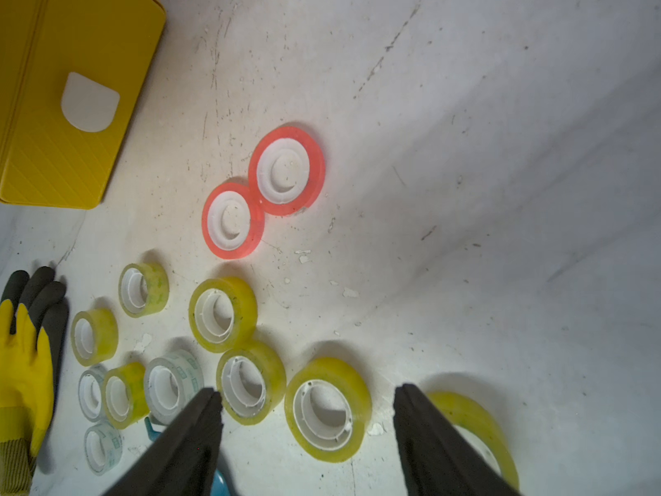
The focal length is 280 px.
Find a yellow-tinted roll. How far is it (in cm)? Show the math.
Pixel: (330, 443)
Edge pixels: (296, 439), (363, 380)
Apparent size = sqrt((363 - 296)^2 + (439 - 380)^2) = 89 px
Real size: about 5.2 cm
Distance from the camera = focal length * real size / apparent size = 280 * 5.2 / 89 = 16.4 cm
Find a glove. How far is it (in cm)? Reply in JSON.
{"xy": [30, 323], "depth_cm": 29.6}
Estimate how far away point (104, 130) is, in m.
0.24
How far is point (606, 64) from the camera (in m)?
0.12
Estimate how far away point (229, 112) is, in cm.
21.1
